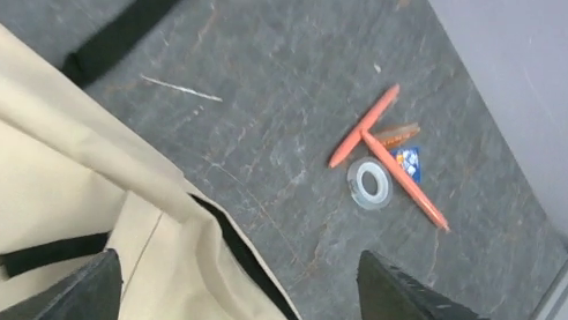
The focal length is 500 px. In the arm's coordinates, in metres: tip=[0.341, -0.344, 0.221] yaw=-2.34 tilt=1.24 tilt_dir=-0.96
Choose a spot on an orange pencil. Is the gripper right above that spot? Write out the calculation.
Orange pencil: at (380, 151)
Spot straight below the gripper: (89, 319)
Error right in the image ≈ 0.252 m
Error up in the image ≈ 0.162 m
Image right, in the arm's axes = (cos(yaw), sin(yaw)) = (cos(-2.34), sin(-2.34)) = (-0.696, -0.718)
Image up, in the arm's axes = (-sin(yaw), cos(yaw)) = (0.718, -0.696)
Move = error right × image right + error up × image up = 0.252 × (-0.696, -0.718) + 0.162 × (0.718, -0.696) = (-0.059, -0.294) m
New position = tip + move = (0.341, -0.344) + (-0.059, -0.294) = (0.282, -0.638) m
Length of the move = √((-0.059)² + (-0.294)²) = 0.300 m
Lined up (within 0.02 m)? 0.300 ≥ 0.02, so no
